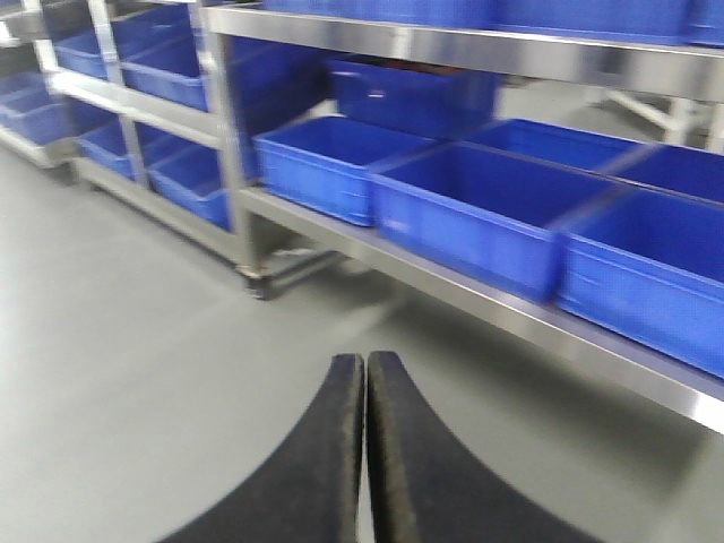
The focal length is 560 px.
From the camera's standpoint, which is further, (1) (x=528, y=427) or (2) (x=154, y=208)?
(2) (x=154, y=208)

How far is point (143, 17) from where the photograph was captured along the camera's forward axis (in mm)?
2181

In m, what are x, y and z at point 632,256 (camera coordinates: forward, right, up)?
(0.925, 0.449, -0.007)

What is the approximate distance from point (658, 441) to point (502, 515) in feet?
4.688

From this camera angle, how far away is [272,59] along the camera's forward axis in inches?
66.13

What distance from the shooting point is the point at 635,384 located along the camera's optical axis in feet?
3.016

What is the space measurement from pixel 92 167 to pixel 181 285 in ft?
3.283

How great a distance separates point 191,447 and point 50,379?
1.665 feet

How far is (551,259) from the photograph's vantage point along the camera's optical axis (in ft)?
3.376

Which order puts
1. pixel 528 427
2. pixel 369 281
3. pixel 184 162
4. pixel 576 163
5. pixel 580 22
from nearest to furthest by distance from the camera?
1. pixel 580 22
2. pixel 528 427
3. pixel 576 163
4. pixel 369 281
5. pixel 184 162

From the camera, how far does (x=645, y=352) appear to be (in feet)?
3.117

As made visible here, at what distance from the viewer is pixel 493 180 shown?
56.42 inches

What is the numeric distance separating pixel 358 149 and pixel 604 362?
100.7 cm

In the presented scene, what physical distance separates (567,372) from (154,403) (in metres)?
1.067

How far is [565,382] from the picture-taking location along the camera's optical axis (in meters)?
1.450

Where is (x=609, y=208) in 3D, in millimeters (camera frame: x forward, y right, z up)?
(1097, 487, 85)

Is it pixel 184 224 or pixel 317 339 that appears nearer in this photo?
pixel 317 339

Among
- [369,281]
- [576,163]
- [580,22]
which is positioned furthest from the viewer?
[369,281]

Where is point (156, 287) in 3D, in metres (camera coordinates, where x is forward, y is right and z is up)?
(1.908, -0.689, -0.122)

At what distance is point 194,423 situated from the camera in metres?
1.348

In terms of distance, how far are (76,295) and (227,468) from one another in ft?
3.207

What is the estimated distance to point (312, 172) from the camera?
146.7 centimetres
